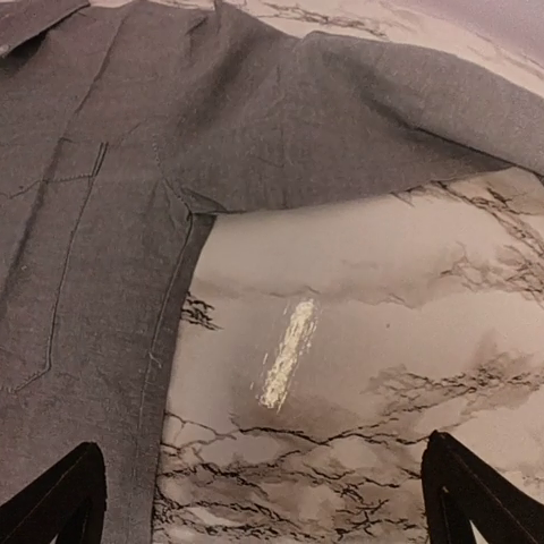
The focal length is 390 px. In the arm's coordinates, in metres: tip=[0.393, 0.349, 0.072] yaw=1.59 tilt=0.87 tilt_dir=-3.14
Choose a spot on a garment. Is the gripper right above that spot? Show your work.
Garment: at (82, 138)
Where the gripper would land: (259, 454)
Gap right in the picture: about -0.103 m
Gap up in the picture: about 0.167 m
Picture right, in the arm's axes = (cos(yaw), sin(yaw)) = (cos(1.59), sin(1.59)) = (-0.019, 1.000)
Picture up, in the arm's axes = (-sin(yaw), cos(yaw)) = (-1.000, -0.019)
Move = gap right * picture right + gap up * picture up = -0.103 * (-0.019, 1.000) + 0.167 * (-1.000, -0.019) = (-0.165, -0.106) m
New position = tip + move = (0.393, 0.349) + (-0.165, -0.106) = (0.228, 0.243) m
Length of the move = sqrt((-0.165)^2 + (-0.106)^2) = 0.196 m
Lined up (within 0.02 m)? 0.196 >= 0.02, so no
